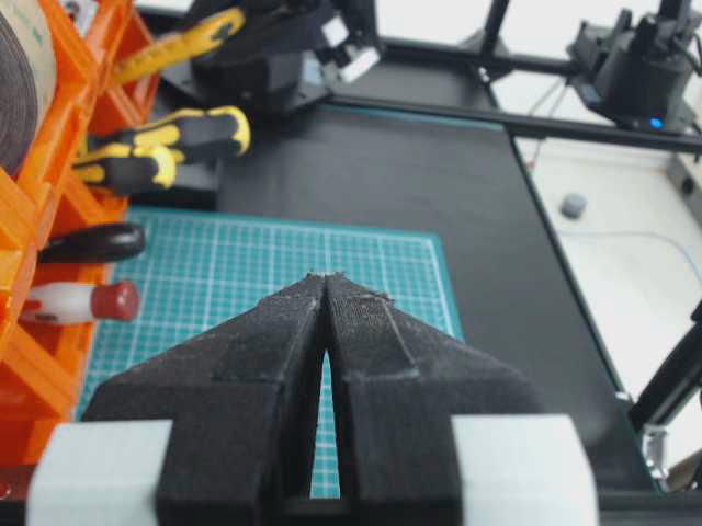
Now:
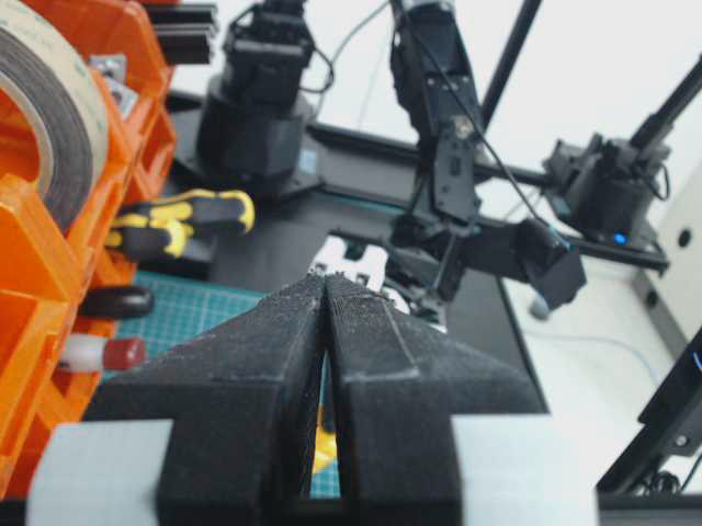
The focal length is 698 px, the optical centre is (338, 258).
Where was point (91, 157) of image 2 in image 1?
[32, 75]
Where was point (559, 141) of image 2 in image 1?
[584, 23]
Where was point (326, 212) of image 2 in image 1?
[336, 125]
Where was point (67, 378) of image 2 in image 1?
[55, 332]
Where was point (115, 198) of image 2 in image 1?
[78, 124]
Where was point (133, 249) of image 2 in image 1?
[118, 182]
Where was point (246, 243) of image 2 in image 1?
[254, 166]
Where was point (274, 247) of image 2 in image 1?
[284, 167]
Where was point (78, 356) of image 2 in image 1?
[64, 307]
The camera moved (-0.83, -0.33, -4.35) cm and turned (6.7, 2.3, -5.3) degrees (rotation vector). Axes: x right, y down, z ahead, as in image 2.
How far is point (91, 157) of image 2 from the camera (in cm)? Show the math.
Match in image 1: (32, 75)
Lens distortion: small
With the camera's turn undone = (32, 75) rotated by (-6.7, -2.3, 5.3) degrees = (21, 129)
Disparity in x = 21 - 91 = -70 px
Pixels from centre = 21 - 338 = -317 px
Depth = (focal length · move right - pixels from centre · move ahead) / disparity = (698 · (-0.83) - (-317) · (-4.35)) / (-70) = (-579.34 - 1378.95) / (-70) = -1958.29 / (-70) = 28.0 cm
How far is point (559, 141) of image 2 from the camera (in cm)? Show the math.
Match in image 1: (584, 23)
Lens distortion: small
With the camera's turn undone = (584, 23) rotated by (-6.7, -2.3, 5.3) degrees = (562, 134)
Disparity in y = 134 - 141 = -7 px, too small to triangulate
Estimated depth ≈ 105.7 cm
